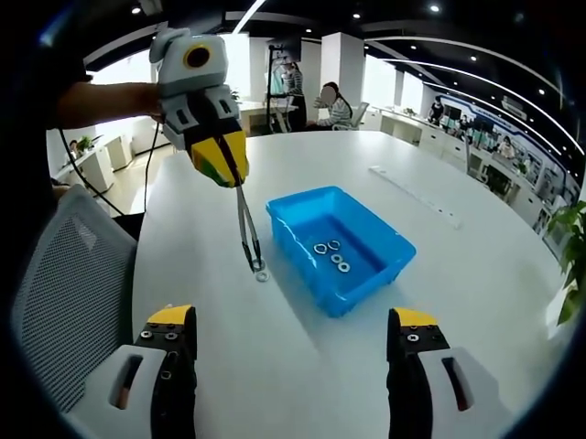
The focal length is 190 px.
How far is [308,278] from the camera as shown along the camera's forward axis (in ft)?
0.672

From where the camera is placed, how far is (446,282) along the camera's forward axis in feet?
0.689

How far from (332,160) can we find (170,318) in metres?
0.534

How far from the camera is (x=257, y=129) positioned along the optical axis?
103.80 inches

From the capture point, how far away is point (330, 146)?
652 millimetres

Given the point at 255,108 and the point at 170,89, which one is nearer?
the point at 170,89

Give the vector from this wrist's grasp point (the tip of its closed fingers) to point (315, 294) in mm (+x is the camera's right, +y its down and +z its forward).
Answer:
(19, 14, 72)

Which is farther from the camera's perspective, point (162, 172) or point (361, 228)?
point (162, 172)

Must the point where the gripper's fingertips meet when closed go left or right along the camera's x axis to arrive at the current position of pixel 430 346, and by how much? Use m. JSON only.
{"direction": "right", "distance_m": 0.077}

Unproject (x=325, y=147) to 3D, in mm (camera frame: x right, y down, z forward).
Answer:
(109, -267, 636)

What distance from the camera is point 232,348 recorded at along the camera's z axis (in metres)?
0.153

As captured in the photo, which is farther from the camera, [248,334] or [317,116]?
[317,116]

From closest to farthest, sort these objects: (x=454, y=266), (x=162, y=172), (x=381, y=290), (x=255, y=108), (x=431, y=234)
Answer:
(x=381, y=290)
(x=454, y=266)
(x=431, y=234)
(x=162, y=172)
(x=255, y=108)

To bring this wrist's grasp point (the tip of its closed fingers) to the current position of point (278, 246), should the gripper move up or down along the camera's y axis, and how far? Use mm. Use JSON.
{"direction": "up", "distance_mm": 31}

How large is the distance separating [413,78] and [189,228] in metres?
6.376

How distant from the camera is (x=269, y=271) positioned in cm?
23.3

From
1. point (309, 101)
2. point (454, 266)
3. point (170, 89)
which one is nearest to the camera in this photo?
point (170, 89)

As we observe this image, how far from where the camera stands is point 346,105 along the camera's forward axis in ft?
6.343

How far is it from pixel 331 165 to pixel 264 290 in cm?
40.2

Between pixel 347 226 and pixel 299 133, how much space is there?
67.2 centimetres

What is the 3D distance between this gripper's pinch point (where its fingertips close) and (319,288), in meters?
0.063

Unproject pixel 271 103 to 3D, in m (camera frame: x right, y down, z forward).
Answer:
(-0.259, -1.375, 1.902)

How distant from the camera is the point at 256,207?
33.9 cm

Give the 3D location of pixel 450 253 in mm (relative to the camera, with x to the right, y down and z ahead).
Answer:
(270, 52, 253)

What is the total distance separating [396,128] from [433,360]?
141.51 inches

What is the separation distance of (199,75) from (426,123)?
190.61 inches

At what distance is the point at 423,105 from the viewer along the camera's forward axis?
12.798 feet
